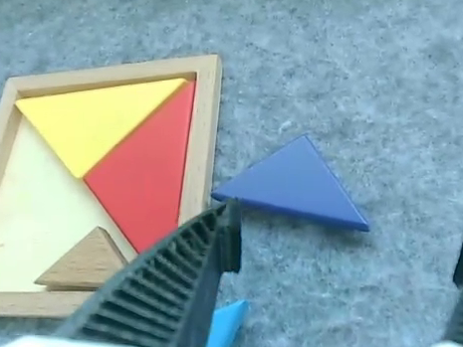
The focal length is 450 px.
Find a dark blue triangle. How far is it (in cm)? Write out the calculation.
Pixel: (293, 182)
Edges: (289, 215), (306, 136)
Size in pixels = √((306 − 289)² + (215 − 136)²) = 81 px
Actual size ≈ 3.4 cm
Depth = focal length × actual size / size in pixels = 450 × 3.4 / 81 = 18.9 cm
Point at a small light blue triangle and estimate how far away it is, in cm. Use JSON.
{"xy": [223, 327], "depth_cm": 16.1}
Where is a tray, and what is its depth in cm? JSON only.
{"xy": [110, 71], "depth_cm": 22.9}
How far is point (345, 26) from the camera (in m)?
0.220
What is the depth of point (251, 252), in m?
0.181
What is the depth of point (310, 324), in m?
0.163
